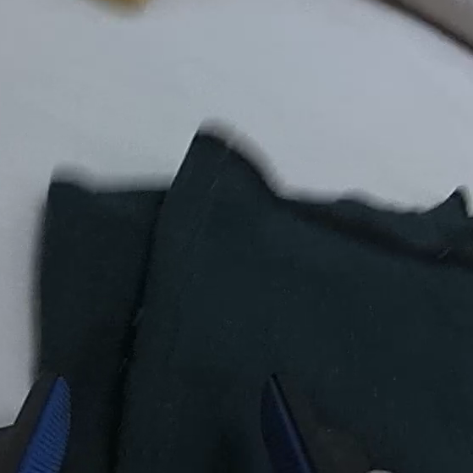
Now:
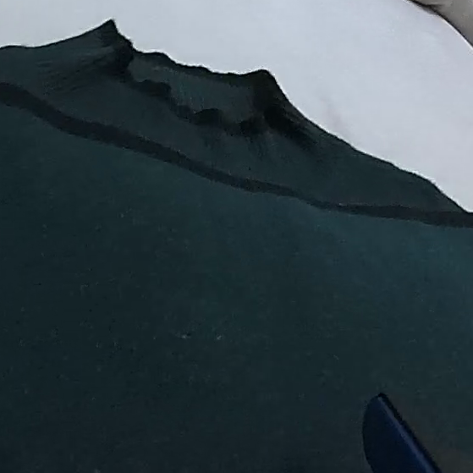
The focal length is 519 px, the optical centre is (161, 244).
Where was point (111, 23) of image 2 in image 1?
[460, 191]
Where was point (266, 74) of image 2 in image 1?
out of view
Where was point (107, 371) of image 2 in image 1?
out of view
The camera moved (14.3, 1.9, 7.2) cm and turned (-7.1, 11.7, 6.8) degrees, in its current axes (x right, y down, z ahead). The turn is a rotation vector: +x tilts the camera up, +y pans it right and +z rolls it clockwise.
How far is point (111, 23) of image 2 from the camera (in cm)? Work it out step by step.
In image 1: (460, 191)
Lens distortion: too large to triangulate
Estimated depth: about 23.5 cm
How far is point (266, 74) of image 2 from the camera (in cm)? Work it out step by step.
In image 1: out of view, so can't triangulate
Estimated depth: about 26.3 cm
